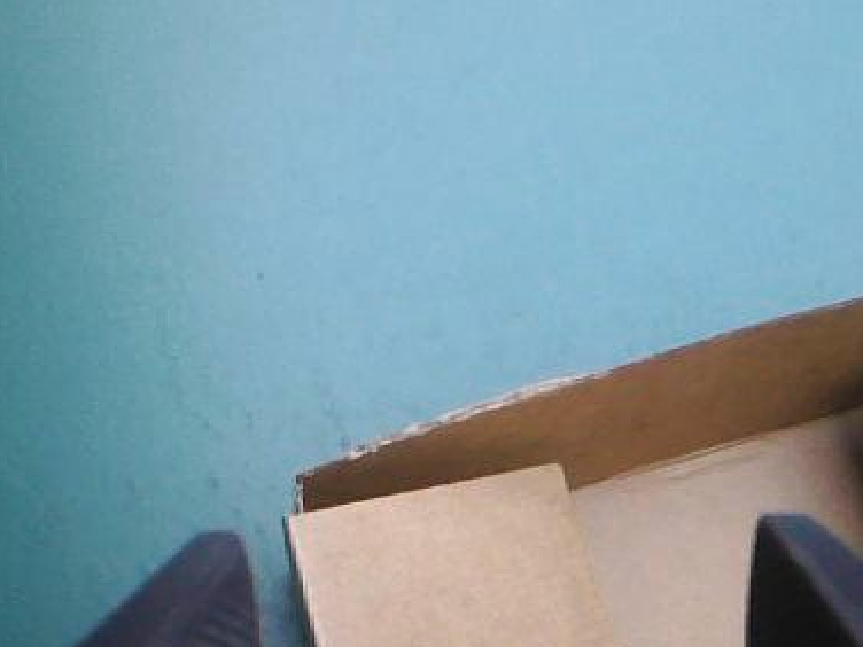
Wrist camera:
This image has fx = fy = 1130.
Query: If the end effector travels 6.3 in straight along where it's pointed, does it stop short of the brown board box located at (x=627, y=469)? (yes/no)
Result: yes
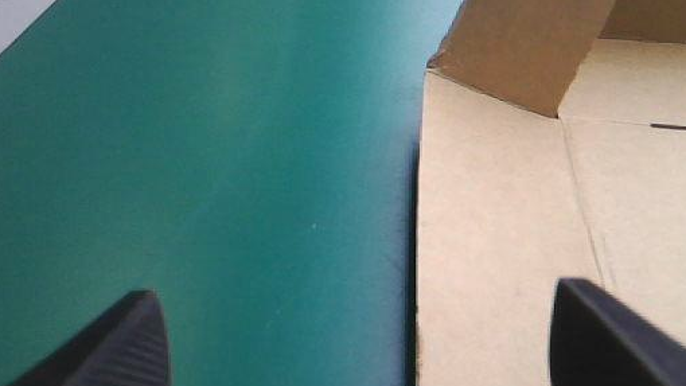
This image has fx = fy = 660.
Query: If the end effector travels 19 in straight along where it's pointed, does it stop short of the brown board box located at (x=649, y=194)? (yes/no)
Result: no
